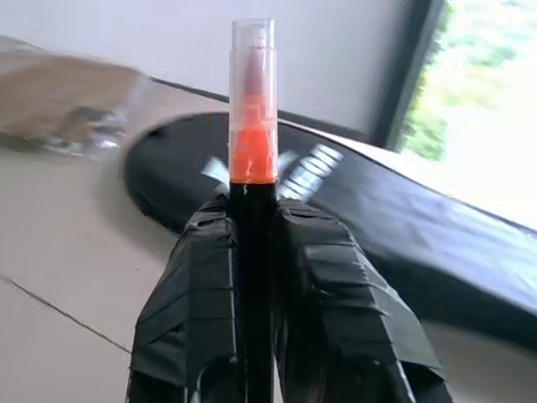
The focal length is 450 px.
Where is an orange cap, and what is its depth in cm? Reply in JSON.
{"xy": [253, 124], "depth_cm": 9.4}
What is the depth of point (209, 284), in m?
0.064
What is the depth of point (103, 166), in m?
0.435
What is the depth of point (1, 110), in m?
0.433
